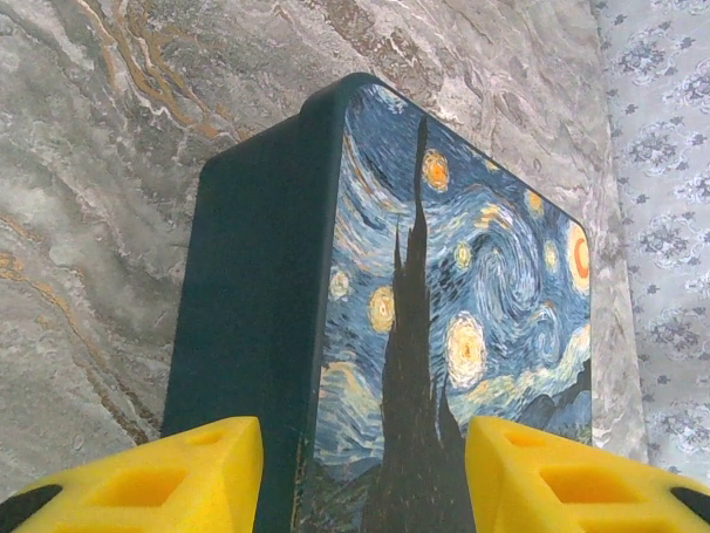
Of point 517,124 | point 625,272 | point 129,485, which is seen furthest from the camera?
point 625,272

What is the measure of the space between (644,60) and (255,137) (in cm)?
62.8

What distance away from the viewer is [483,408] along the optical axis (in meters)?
0.14

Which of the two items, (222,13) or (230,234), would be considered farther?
(222,13)

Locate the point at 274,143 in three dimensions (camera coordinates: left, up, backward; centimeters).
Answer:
(2.2, 3.4, -12.7)

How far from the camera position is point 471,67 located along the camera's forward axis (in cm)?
31.4

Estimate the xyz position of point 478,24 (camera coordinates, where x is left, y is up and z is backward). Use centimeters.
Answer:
(-8.9, 17.4, -32.8)

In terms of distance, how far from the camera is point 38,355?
0.410ft

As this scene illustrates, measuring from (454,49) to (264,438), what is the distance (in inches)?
11.05

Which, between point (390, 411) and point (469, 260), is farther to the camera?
point (469, 260)

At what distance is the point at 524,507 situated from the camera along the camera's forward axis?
0.06 metres

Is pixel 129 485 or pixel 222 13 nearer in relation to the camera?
pixel 129 485

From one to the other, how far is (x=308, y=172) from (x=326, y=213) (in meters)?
0.01

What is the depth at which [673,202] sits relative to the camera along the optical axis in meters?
0.56

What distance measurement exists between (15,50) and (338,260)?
111mm

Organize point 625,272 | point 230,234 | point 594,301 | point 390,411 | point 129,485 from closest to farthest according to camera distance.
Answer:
1. point 129,485
2. point 390,411
3. point 230,234
4. point 594,301
5. point 625,272

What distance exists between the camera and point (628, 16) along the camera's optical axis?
58.1cm

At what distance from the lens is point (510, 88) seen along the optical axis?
357 millimetres

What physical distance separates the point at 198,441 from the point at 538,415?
136 mm

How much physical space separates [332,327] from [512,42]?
1.166 ft

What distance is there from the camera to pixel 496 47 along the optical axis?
1.129 ft

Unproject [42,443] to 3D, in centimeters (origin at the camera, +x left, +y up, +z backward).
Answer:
(8.5, -4.8, -12.4)

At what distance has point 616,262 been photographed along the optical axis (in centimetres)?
51.9
